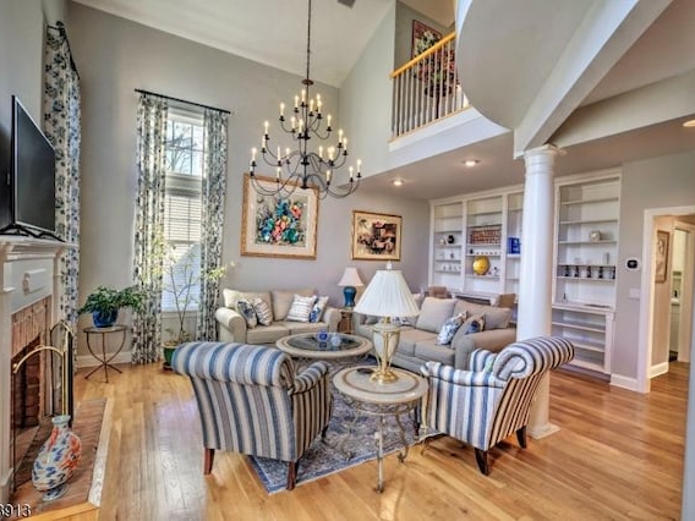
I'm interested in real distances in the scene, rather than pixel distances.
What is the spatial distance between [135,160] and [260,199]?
166 centimetres

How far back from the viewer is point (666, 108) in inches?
108

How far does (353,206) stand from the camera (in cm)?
659

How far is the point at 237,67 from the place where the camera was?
17.9 feet

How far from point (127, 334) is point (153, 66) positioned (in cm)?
349

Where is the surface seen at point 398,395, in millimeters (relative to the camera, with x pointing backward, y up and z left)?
(-2255, -829, -314)

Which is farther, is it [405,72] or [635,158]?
[405,72]

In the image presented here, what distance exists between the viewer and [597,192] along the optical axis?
5.11 m

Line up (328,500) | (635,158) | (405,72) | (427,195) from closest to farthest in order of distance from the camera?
(328,500), (635,158), (405,72), (427,195)

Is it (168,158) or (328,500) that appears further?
(168,158)

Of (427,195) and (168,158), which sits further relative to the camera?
(427,195)

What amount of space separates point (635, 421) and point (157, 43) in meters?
6.92

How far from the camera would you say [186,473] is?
2445mm

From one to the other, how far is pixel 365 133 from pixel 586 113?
3171 millimetres

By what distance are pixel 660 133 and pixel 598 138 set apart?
60 centimetres

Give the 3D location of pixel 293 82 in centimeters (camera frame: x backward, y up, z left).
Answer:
(-589, 283, 86)

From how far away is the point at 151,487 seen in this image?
2.30 meters

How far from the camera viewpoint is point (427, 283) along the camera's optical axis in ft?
24.6

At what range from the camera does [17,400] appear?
2.66m

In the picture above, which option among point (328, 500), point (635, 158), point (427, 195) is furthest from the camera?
point (427, 195)

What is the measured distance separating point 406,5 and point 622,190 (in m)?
3.84

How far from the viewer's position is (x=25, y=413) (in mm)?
2754

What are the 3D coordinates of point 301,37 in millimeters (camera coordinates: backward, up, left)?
(-5412, 3267, 664)
